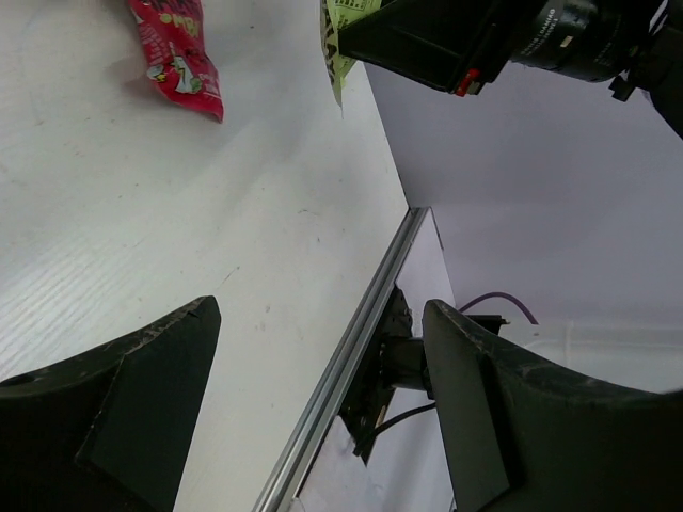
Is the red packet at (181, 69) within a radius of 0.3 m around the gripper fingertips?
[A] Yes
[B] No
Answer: [A]
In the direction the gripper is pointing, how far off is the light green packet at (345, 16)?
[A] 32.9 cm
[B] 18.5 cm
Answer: [B]
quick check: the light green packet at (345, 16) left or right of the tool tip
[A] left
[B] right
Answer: [B]
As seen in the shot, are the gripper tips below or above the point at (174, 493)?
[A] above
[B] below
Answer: [A]
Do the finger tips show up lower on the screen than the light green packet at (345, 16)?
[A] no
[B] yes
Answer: [B]
